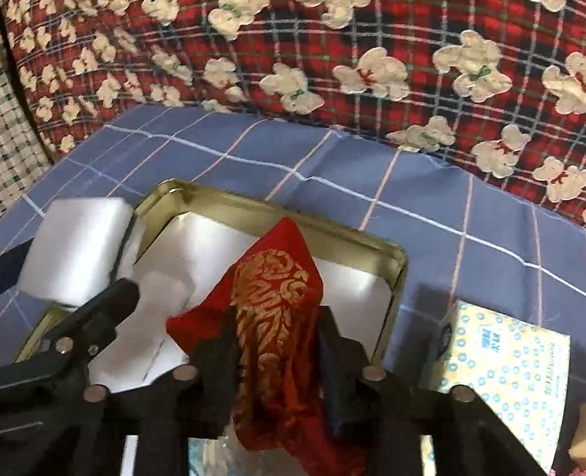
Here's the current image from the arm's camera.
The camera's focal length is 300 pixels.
Input: Tell me if the spot at pixel (108, 118) is farther away than the spot at pixel (245, 70).
Output: Yes.
Input: The spot at pixel (245, 70) to the spot at pixel (199, 357), how far? Roughly is fine.
Output: 33 cm.
Input: Estimate depth: the spot at pixel (146, 183). Roughly is fine.
Output: 30 cm.
Input: Is it more than 10 cm from the camera to the spot at pixel (467, 264)?
Output: Yes.
Input: Is the spot at pixel (199, 357) nearer than 4.3 cm to the camera or not?
Output: No.
Input: Estimate how far from the lens the spot at pixel (376, 140) is. Roughly is fine.
Output: 32 cm.
Input: Estimate how far from the lens the spot at pixel (199, 367) is. Roughly is fine.
Output: 8 cm.
